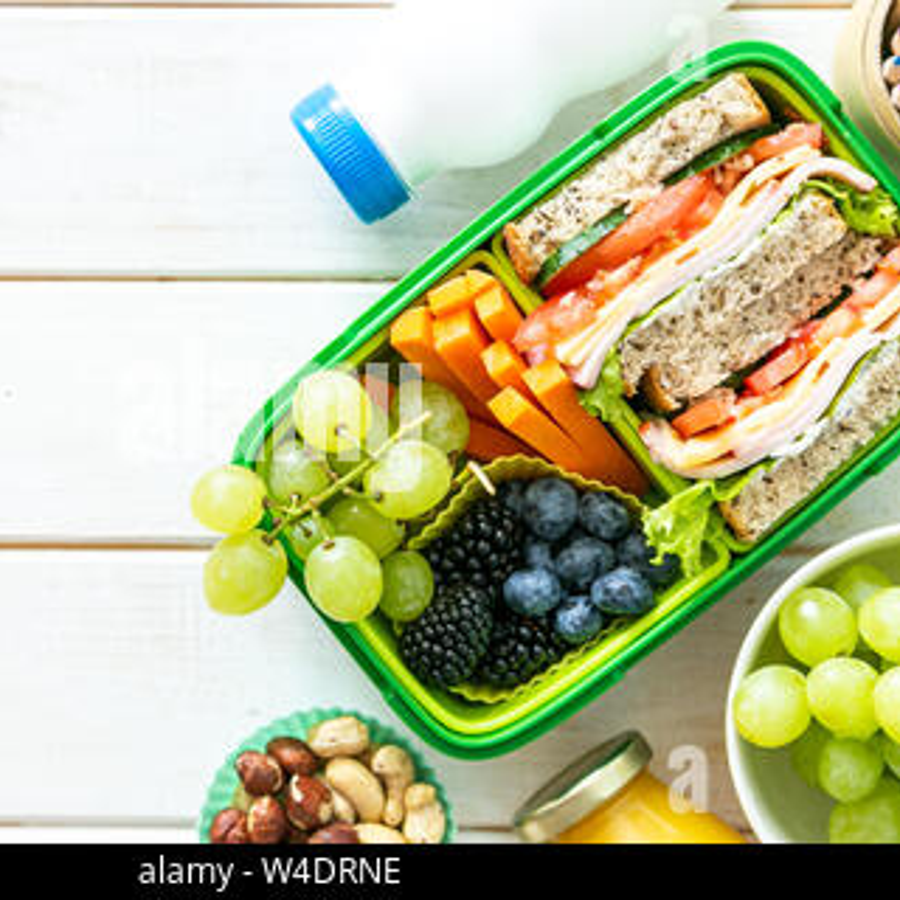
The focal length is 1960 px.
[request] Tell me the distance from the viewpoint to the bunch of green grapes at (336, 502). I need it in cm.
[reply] 59.3
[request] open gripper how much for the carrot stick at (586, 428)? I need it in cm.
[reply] 0.9
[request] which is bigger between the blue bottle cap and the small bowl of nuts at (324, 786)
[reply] small bowl of nuts
